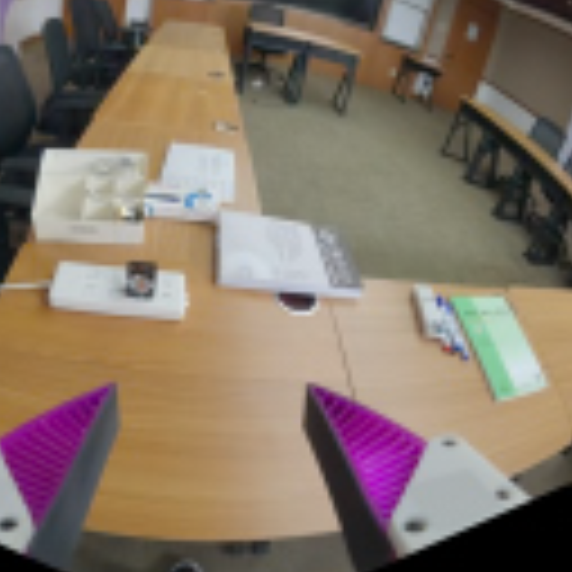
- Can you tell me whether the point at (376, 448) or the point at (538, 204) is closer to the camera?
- The point at (376, 448)
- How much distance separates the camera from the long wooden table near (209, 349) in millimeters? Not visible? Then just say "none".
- 601mm
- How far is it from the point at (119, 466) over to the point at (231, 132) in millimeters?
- 1049mm
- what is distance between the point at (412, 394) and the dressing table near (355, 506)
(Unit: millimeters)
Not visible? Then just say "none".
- none
